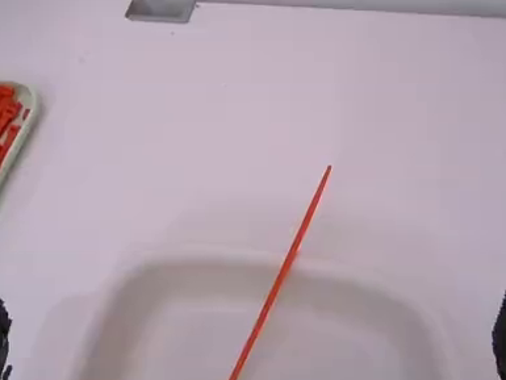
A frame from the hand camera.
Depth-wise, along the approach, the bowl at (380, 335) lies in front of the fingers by 13.9 cm.
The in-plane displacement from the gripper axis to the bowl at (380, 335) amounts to 7.1 cm to the right and 15.6 cm down.
